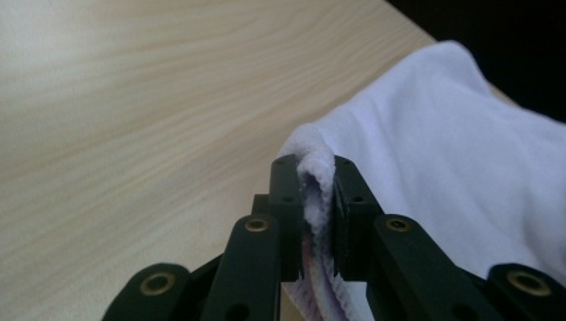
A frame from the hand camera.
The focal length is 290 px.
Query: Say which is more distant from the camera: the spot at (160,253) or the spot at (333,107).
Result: The spot at (333,107).
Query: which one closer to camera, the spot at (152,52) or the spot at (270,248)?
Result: The spot at (270,248).
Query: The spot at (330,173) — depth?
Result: ~94 mm.
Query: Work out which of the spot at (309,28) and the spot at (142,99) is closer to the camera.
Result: The spot at (142,99).
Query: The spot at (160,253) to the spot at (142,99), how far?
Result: ~89 mm.
